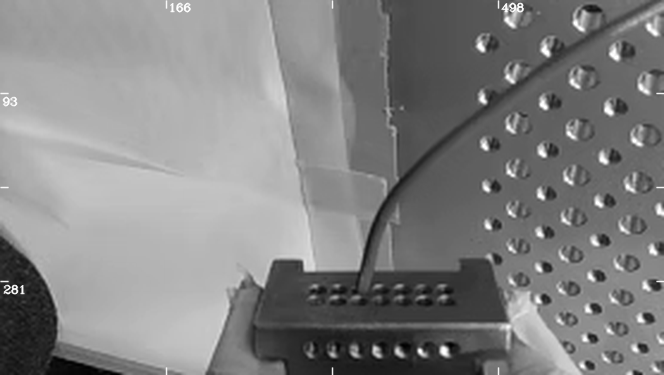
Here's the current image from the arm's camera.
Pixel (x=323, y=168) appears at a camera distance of 29.8cm.
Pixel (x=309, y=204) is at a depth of 31.7cm.
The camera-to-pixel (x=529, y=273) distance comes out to 29.1cm.
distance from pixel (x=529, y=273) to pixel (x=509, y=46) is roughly 10.6cm
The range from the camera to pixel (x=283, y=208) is 33.0cm.
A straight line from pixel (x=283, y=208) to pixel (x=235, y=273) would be 7.2cm long.
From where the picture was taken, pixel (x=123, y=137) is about 35.3cm away.
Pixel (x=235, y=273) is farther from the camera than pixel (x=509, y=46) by 15.8cm.
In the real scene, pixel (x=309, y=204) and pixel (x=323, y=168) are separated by 2.6cm, point to point.
